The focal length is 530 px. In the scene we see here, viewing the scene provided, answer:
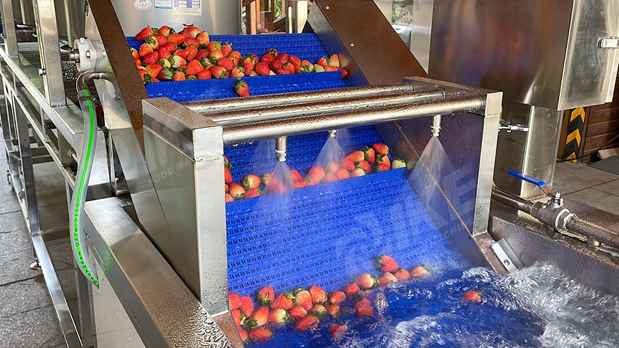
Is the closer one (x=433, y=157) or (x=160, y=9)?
(x=433, y=157)

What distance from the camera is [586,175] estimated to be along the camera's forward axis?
16.9ft

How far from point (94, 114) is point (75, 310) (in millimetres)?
1156

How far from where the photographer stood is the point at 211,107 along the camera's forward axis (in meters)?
1.14

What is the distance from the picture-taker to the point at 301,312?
1.25 m

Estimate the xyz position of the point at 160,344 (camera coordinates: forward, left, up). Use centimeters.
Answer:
(97, 27, -31)

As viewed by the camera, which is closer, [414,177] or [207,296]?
[207,296]

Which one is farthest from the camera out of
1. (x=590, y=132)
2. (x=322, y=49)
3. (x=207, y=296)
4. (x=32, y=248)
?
(x=590, y=132)

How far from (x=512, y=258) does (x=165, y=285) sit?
0.94m

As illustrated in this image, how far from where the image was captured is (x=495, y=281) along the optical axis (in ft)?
4.58

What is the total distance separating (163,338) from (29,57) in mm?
2417

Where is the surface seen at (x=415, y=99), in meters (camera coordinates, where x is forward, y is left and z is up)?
(1.31, -0.26, 0.18)

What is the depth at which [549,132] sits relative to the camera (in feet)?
5.58

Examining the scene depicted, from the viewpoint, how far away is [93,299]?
1.62 metres

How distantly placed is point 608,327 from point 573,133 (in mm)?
4861

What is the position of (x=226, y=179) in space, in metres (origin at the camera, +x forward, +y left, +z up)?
(1.42, 0.22, -0.01)

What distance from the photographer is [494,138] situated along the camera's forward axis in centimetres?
141

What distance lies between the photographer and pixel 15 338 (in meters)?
2.48

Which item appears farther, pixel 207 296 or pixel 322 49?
pixel 322 49

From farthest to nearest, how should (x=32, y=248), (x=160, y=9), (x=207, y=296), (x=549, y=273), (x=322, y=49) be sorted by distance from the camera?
(x=32, y=248) → (x=160, y=9) → (x=322, y=49) → (x=549, y=273) → (x=207, y=296)

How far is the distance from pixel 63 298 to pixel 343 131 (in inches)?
64.3

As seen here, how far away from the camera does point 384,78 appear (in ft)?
5.88

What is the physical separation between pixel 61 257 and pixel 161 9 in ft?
3.94
